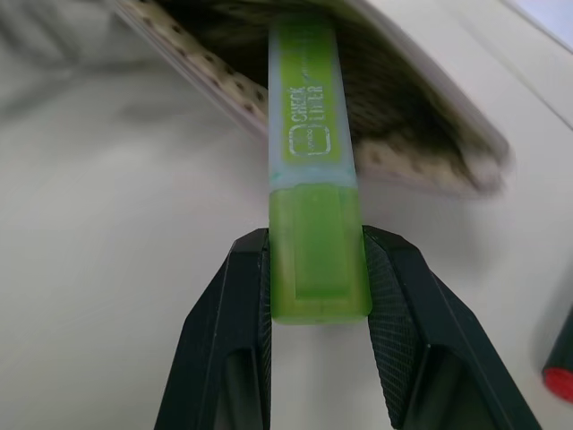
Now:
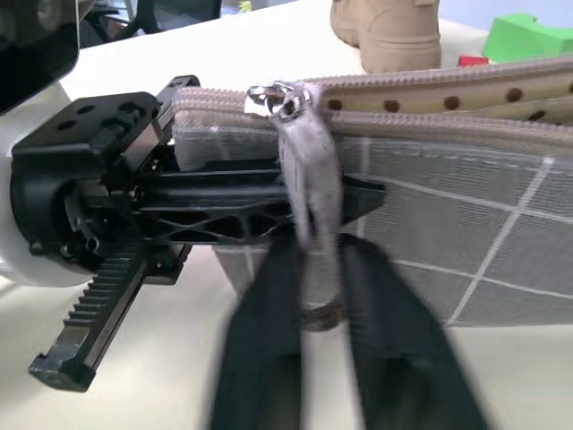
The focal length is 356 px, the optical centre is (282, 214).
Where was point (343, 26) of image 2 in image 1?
out of view
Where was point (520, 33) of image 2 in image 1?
out of view
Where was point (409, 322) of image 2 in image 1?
on the gripper
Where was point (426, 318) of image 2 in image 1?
on the gripper
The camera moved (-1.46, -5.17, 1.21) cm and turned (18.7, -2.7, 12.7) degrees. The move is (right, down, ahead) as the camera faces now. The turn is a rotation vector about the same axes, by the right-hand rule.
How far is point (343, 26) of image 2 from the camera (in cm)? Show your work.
In image 1: out of view, so can't triangulate
Depth by eye: about 47.8 cm
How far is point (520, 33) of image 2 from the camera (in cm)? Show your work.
In image 1: out of view, so can't triangulate
Depth by eye: about 41.8 cm
